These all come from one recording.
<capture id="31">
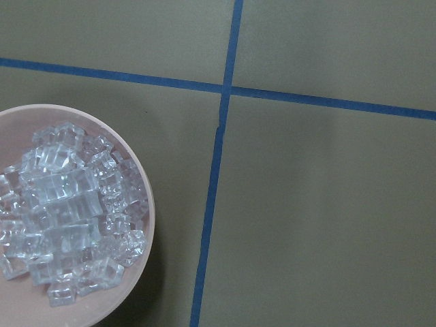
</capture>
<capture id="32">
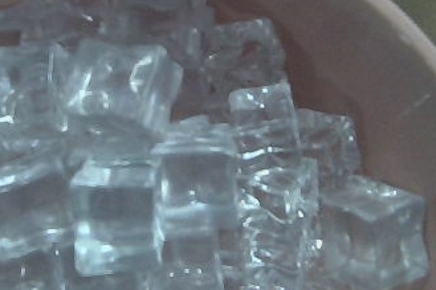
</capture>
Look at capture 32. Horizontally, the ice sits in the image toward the left.
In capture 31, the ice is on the left.
